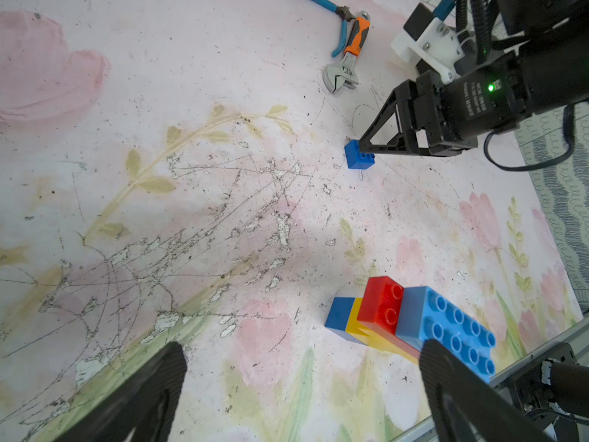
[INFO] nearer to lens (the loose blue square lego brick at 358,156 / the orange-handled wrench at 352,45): The loose blue square lego brick
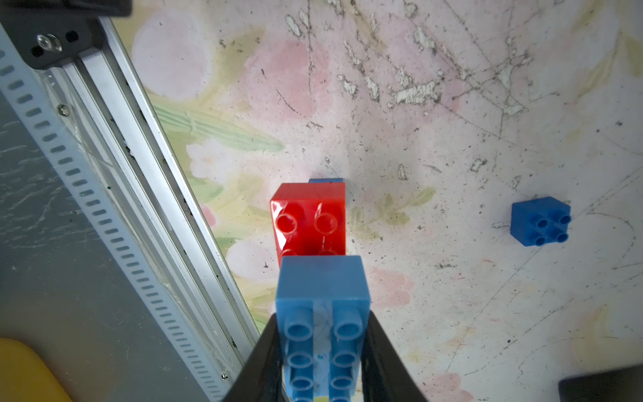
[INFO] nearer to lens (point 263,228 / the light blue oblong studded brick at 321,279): The light blue oblong studded brick at 321,279
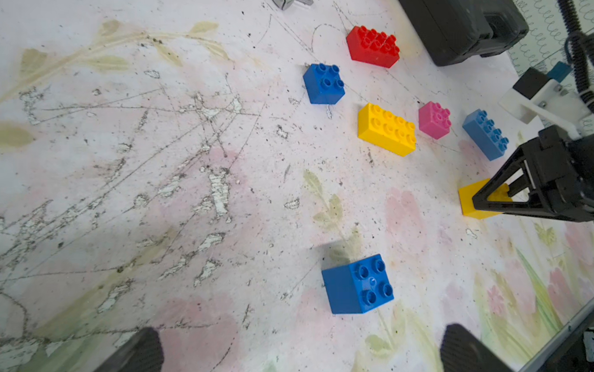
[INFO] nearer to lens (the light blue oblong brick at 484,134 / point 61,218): Point 61,218
